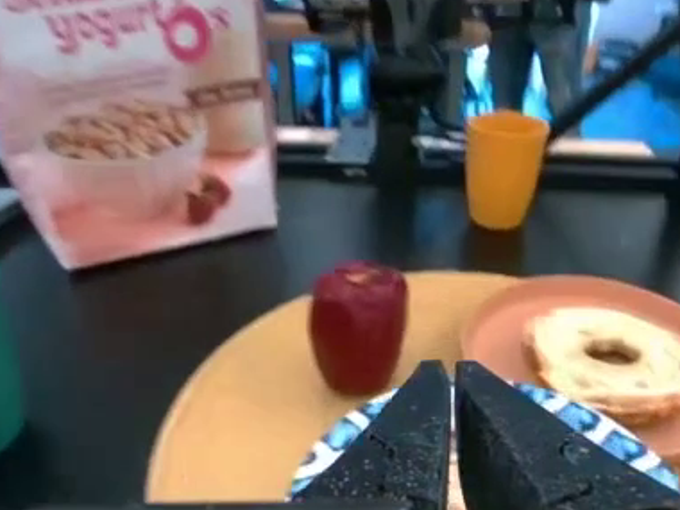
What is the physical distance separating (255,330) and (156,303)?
96mm

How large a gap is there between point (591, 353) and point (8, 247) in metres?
0.522

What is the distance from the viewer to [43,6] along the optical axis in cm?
44.3

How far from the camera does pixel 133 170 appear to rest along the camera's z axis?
1.713ft

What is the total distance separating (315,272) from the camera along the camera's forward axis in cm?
51.9

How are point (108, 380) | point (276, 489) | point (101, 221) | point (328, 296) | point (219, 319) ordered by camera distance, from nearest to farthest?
point (276, 489), point (328, 296), point (108, 380), point (219, 319), point (101, 221)

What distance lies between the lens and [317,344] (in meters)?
0.357

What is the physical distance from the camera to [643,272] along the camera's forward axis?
50.5 centimetres

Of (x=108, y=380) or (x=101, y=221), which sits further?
(x=101, y=221)

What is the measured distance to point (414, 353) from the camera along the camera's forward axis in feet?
1.346

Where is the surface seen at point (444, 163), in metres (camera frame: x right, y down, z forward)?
(0.128, -0.110, 0.700)

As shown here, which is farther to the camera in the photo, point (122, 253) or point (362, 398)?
point (122, 253)

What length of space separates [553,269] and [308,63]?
2.502m

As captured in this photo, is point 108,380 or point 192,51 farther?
point 192,51

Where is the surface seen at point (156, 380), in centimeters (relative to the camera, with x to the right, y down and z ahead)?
(-12.2, 8.5, 39.9)

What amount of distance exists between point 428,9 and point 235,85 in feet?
0.615

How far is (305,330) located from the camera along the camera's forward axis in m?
0.436

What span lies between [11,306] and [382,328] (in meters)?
0.315

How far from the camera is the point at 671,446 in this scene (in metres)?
0.309

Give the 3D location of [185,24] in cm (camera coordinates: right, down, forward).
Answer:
(-12.3, -18.5, 49.0)

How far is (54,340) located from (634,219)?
1.843ft

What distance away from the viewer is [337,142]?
76.9 centimetres

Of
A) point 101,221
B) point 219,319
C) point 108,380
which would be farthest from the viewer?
point 101,221
